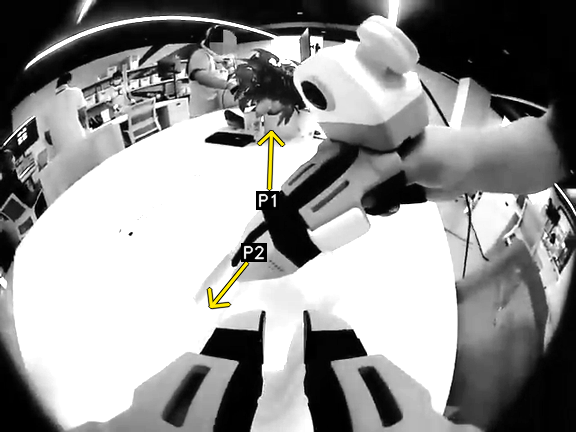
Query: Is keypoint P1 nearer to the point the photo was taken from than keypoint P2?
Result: no
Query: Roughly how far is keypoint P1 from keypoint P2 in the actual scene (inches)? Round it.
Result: 23in
